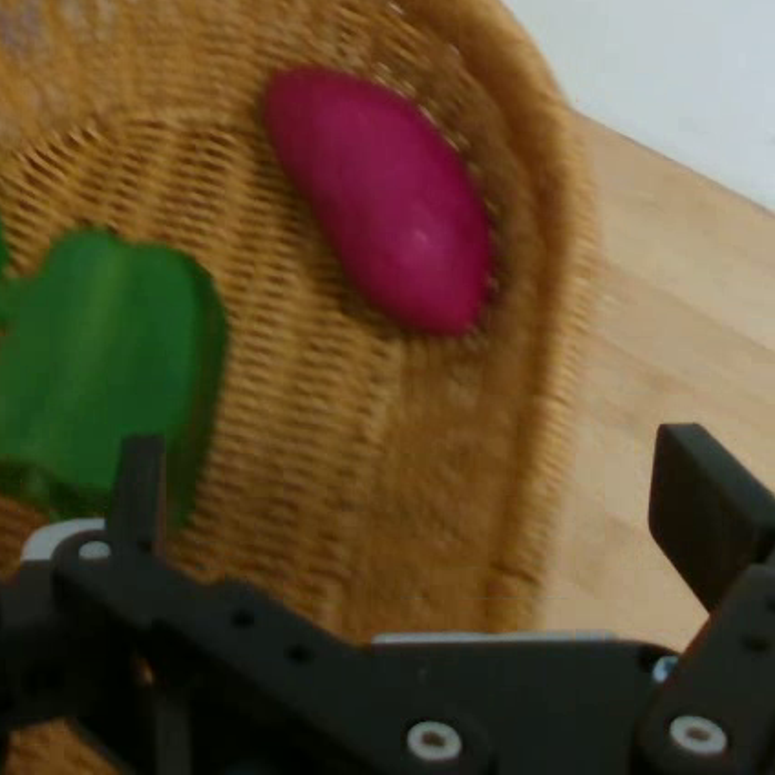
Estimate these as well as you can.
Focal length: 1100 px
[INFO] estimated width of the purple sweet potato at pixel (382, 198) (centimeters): 4.7
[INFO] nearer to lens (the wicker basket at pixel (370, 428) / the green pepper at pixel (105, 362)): green pepper
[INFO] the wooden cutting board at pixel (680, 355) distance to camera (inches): 13.7
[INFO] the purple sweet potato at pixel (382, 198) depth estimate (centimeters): 31.9
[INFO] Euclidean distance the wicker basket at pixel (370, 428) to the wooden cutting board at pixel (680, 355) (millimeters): 100
